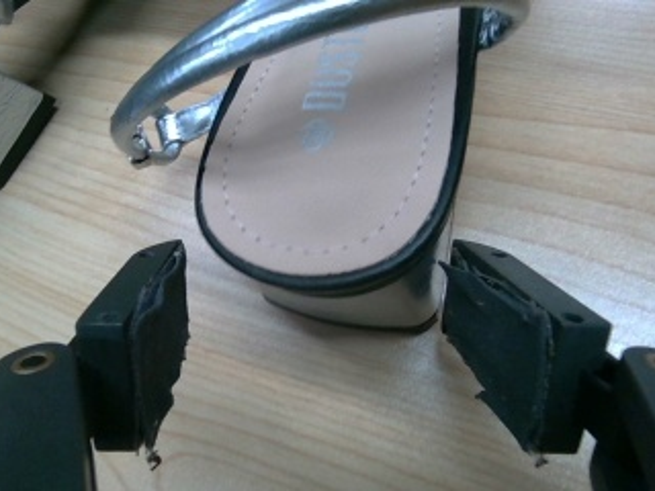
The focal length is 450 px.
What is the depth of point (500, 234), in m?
0.12
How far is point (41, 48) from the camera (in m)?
0.22
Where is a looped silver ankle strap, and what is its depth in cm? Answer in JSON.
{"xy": [258, 27], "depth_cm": 7.8}
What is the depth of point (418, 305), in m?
0.09
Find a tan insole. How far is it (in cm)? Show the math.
Pixel: (330, 150)
Endpoints: (218, 133), (449, 145)
Size in the image = sqrt((449 - 218)**2 + (145 - 133)**2) = 231 px
Actual size ~ 5.0 cm
Distance from the camera = focal length * actual size / size in the image = 450 * 5.0 / 231 = 9.7 cm
